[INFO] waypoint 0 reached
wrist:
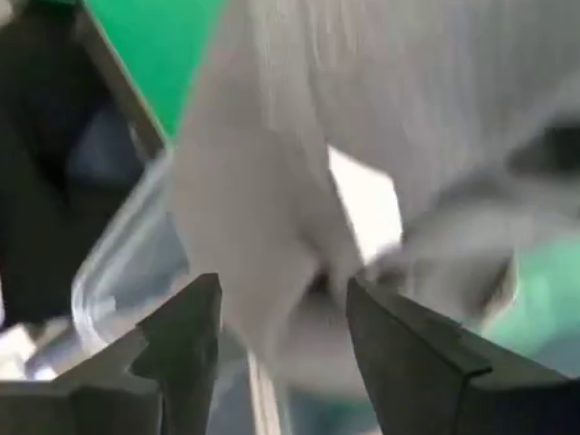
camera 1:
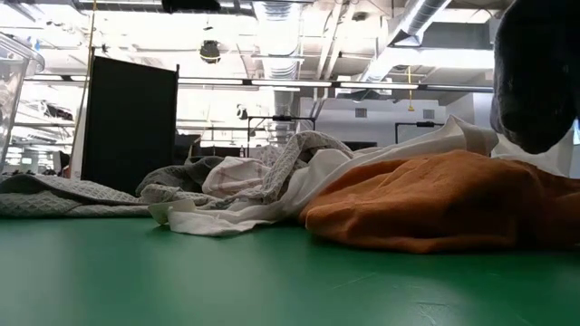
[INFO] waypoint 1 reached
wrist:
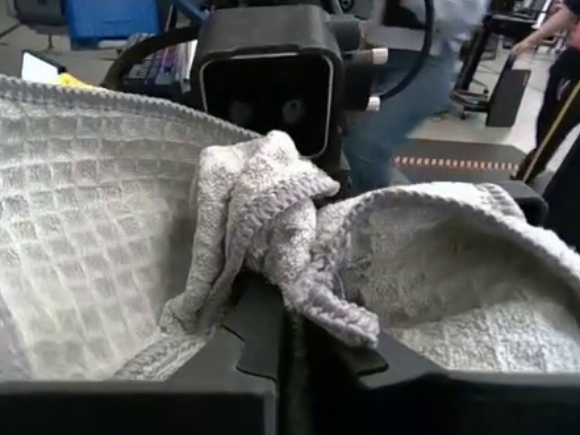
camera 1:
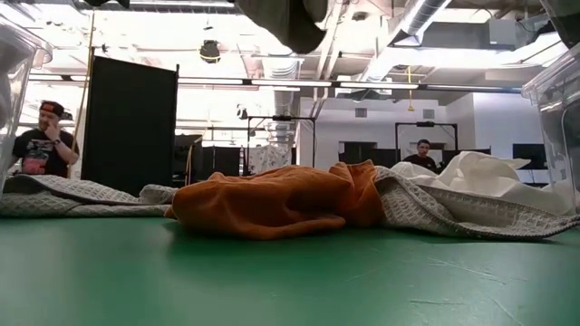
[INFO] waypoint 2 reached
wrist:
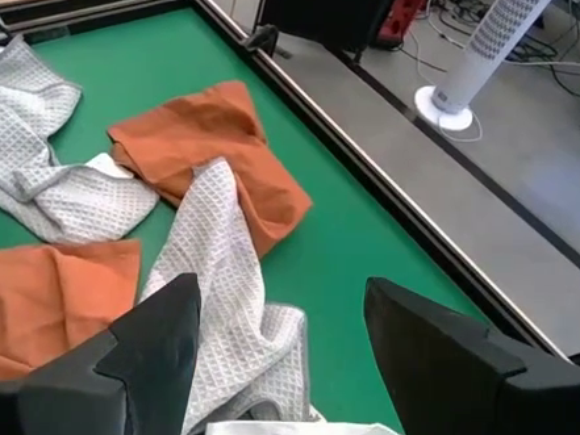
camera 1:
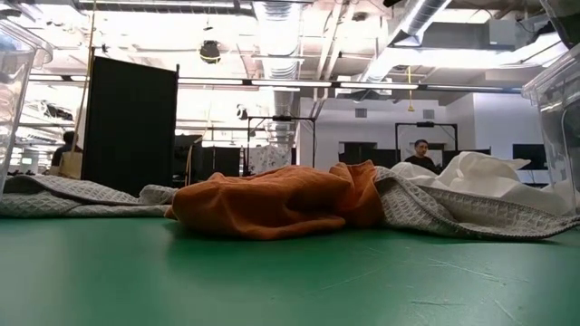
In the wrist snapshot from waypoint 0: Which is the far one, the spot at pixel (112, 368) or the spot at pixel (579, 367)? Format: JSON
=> {"answer": "spot at pixel (579, 367)"}
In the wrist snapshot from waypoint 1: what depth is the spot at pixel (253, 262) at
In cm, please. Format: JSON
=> {"answer_cm": 10.1}
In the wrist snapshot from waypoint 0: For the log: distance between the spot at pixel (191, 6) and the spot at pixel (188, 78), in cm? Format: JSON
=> {"answer_cm": 5.2}
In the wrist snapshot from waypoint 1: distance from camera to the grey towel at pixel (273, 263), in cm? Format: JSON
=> {"answer_cm": 9.8}
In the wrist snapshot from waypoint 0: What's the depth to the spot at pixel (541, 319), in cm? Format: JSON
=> {"answer_cm": 29.3}
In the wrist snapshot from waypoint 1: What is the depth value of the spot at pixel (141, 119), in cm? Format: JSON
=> {"answer_cm": 13.4}
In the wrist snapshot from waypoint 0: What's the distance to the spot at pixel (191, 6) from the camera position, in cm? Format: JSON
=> {"answer_cm": 31.2}
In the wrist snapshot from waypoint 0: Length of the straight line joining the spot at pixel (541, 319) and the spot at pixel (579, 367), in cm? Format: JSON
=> {"answer_cm": 3.8}
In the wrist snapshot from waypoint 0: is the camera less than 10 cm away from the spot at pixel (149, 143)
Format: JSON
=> {"answer": false}
